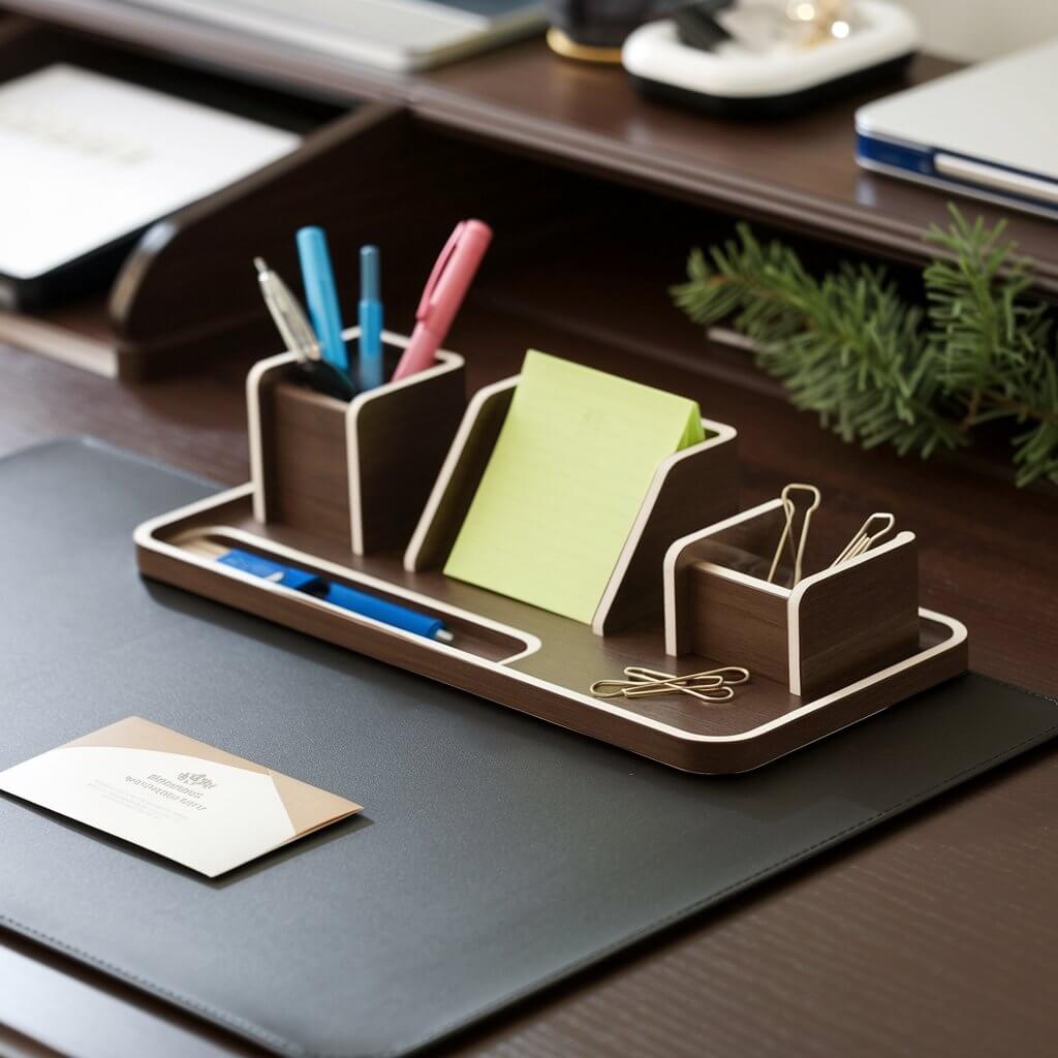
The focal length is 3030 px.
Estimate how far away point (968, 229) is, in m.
1.289
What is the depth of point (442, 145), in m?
1.546
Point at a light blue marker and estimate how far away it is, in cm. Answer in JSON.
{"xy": [321, 296], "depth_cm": 125.1}
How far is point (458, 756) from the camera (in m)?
1.097
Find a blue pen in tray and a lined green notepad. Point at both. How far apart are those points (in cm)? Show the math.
Blue pen in tray: at (320, 589), depth ≈ 119.9 cm
Lined green notepad: at (567, 484), depth ≈ 117.4 cm
Gap in the image plane ≈ 10.6 cm
Depth gap = 119.9 - 117.4 = 2.5 cm
Straight-line distance = √(gap in the image plane² + depth gap²) = √(10.6² + 2.5²) = 10.9 cm
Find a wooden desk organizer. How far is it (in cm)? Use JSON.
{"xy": [529, 645], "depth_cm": 115.1}
